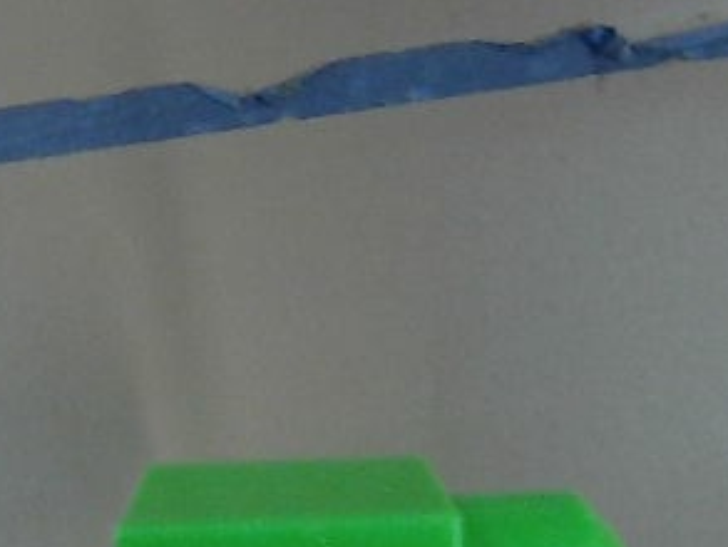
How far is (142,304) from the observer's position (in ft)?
0.724

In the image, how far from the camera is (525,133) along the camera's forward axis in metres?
0.226

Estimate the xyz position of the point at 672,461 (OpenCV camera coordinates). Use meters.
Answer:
(0.062, 0.038, 0.234)

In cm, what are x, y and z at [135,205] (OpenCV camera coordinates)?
(-4.4, -1.3, 21.9)

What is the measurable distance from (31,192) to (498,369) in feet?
0.319

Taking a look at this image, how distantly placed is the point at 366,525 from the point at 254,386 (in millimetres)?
100

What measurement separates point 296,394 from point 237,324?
18 millimetres

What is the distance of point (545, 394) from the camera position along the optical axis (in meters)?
0.231

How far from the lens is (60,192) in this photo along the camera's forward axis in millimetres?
218

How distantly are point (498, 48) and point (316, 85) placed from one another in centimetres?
3.5

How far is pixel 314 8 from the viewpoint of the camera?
22.0cm

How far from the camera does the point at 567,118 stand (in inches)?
8.94

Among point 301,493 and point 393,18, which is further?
point 393,18

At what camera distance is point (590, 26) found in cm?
22.6

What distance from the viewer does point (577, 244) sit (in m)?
0.229

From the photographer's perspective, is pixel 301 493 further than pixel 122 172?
No

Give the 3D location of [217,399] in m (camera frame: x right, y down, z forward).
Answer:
(-0.029, 0.025, 0.224)

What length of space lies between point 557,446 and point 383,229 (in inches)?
2.21

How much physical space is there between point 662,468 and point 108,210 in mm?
122

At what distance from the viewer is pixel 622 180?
0.229 metres
